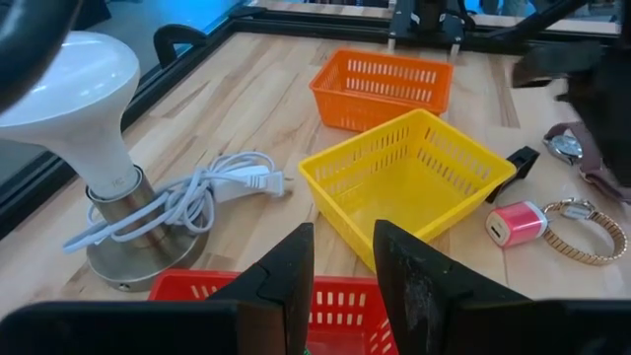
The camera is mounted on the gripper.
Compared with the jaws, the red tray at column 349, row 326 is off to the right.
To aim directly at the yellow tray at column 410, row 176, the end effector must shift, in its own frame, down.
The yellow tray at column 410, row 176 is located 24.7 cm from the end effector's fingertips.
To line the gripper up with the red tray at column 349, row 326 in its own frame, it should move 1.2 cm to the right and 11.9 cm down.
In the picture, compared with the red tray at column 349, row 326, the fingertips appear higher.
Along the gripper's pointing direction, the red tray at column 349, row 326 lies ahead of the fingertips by 8.0 cm.
